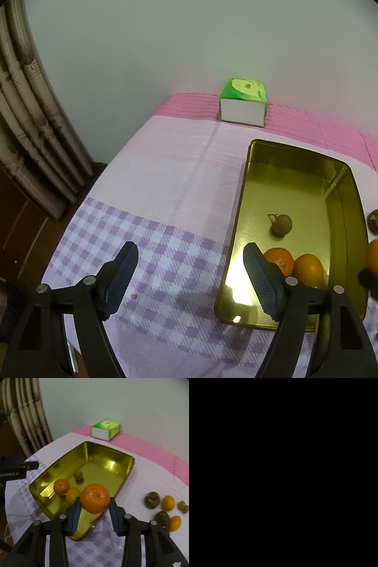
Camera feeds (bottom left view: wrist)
Need depth of the mandarin at <95, 500> from the camera. Roughly is fine.
About 10 centimeters
what is distance of pixel <30, 435> to the camera
Roughly is fine.
About 77 centimeters
What's the camera's distance to pixel <33, 486>? Roughly is fine.
About 19 centimeters
